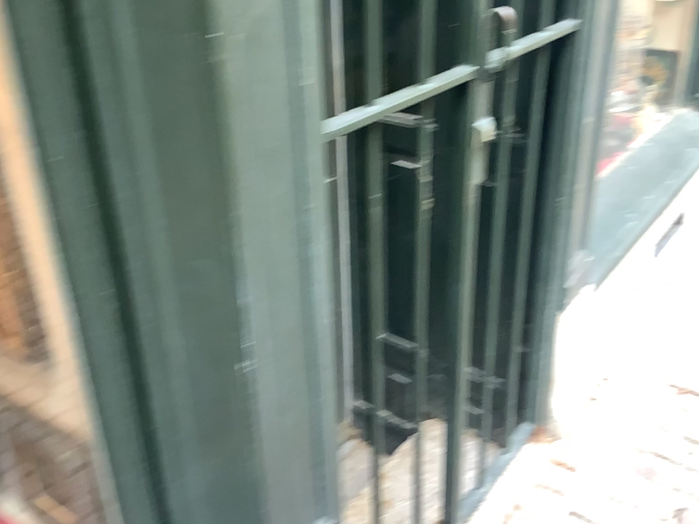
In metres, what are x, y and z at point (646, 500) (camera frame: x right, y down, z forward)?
(0.71, 0.57, 1.81)

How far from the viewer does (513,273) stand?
1833mm

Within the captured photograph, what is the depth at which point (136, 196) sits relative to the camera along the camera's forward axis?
32.2 inches

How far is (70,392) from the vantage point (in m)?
1.01

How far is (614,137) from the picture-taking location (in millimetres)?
2906

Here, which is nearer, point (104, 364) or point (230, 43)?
point (230, 43)

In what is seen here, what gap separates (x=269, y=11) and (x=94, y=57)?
0.60 feet

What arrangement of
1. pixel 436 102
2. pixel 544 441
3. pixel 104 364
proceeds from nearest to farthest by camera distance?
pixel 104 364 < pixel 436 102 < pixel 544 441

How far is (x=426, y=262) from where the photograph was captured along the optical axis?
1292 millimetres

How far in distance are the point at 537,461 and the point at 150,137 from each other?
1483 millimetres

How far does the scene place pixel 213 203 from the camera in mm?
778

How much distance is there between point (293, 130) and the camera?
2.75ft

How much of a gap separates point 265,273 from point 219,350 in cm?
11

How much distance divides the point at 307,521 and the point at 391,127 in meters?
0.58

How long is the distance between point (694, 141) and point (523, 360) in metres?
1.39

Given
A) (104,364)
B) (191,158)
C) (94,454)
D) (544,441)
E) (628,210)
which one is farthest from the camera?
(628,210)

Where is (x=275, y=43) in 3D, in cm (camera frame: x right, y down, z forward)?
(-8, -23, 78)

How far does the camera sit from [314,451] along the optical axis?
104cm

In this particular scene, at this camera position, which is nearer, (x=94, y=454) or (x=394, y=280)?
(x=94, y=454)

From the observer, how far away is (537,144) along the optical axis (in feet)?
5.25

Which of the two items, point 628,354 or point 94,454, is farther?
point 628,354

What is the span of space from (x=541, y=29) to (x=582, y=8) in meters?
0.10

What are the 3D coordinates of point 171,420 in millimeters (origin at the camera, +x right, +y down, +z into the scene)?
(-228, 202, 963)
